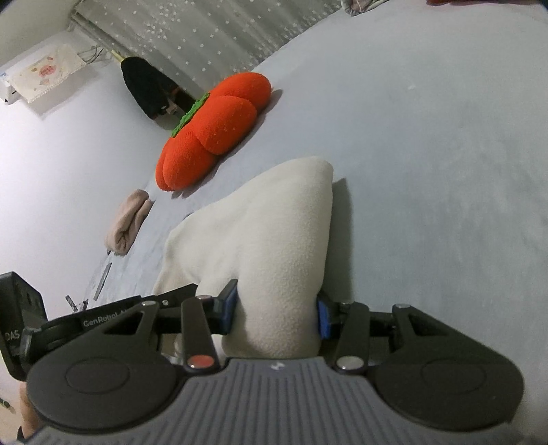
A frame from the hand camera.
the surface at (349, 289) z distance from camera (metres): 0.15
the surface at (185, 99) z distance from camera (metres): 2.35
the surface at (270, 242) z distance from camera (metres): 0.14
